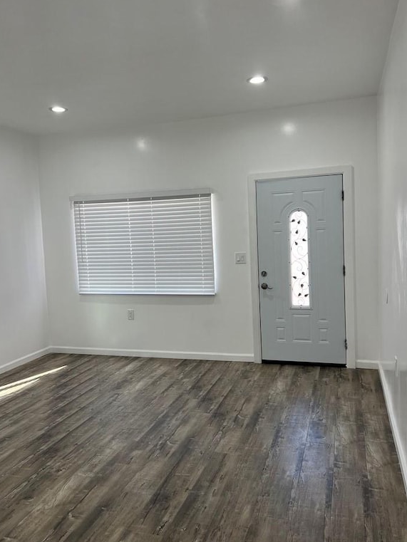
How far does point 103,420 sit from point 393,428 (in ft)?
7.03

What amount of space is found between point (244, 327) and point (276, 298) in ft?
1.62

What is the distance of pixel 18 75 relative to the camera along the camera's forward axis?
329 cm

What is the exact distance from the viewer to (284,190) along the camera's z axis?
4459mm

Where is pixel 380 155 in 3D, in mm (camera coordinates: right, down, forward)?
(1581, -1033, 3839)

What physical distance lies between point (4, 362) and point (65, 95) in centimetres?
293

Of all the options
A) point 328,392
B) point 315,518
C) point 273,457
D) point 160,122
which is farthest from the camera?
point 160,122

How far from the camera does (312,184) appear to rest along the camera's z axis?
436 centimetres

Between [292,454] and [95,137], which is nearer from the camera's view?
[292,454]

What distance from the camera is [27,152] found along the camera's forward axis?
5.21 meters

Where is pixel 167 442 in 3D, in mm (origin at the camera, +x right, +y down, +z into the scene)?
(-246, 1189, 3039)

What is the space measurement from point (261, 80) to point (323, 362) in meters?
2.79

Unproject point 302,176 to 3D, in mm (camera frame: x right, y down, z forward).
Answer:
(1005, -962, 4371)

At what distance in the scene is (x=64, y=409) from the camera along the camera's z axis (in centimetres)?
372

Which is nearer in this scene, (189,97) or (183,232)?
(189,97)

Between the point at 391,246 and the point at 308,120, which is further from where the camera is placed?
the point at 308,120

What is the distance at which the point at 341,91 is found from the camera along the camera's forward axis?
3.96m

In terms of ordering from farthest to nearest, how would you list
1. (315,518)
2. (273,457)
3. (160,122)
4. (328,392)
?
(160,122)
(328,392)
(273,457)
(315,518)

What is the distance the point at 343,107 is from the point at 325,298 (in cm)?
191

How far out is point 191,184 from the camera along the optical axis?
4803mm

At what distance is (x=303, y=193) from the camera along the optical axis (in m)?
4.40

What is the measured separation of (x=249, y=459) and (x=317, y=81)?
3.02 meters

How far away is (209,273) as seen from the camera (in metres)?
4.82
